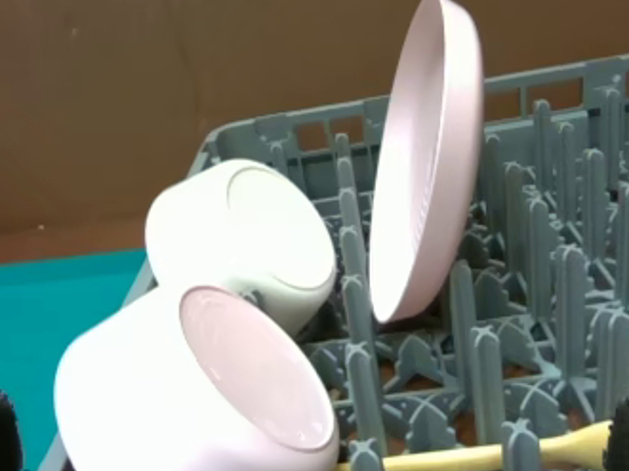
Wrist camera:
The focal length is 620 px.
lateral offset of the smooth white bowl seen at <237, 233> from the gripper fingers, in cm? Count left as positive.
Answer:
4.0
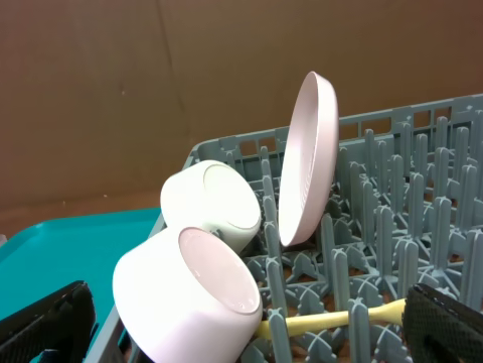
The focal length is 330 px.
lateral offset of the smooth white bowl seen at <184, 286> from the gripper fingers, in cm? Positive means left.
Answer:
4.0
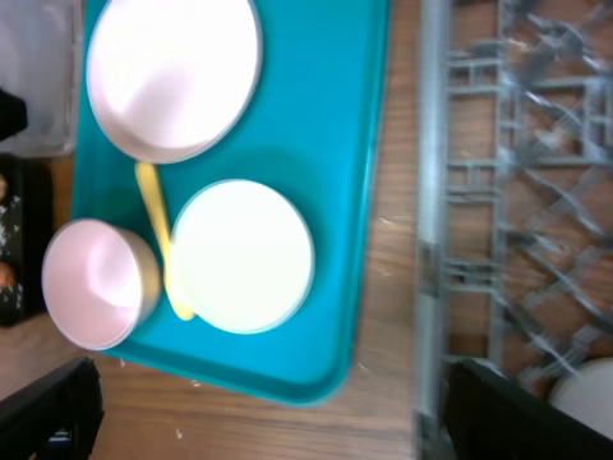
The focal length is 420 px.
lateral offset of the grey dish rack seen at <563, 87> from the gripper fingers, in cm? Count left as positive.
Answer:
-19.3
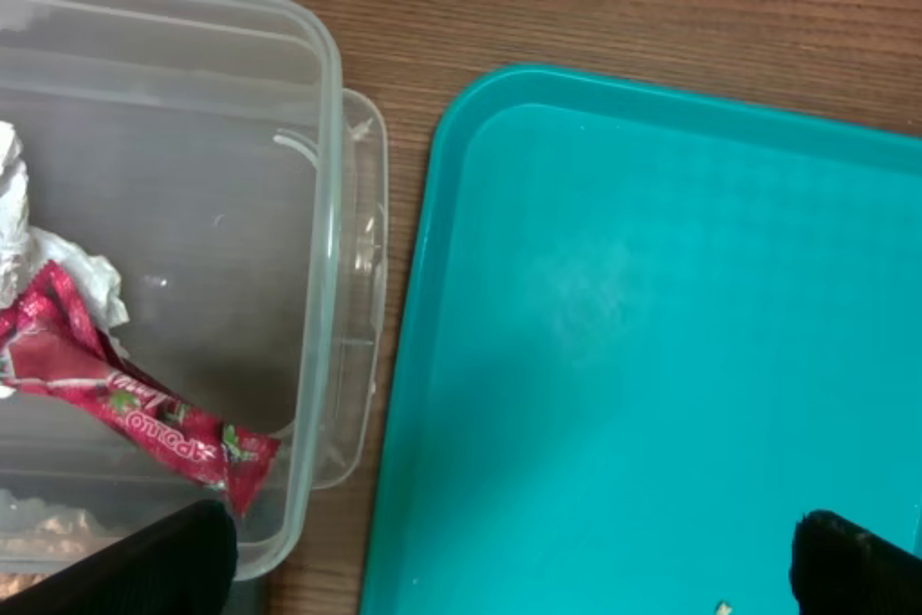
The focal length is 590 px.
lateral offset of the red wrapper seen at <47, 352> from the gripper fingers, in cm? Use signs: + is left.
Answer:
18.5
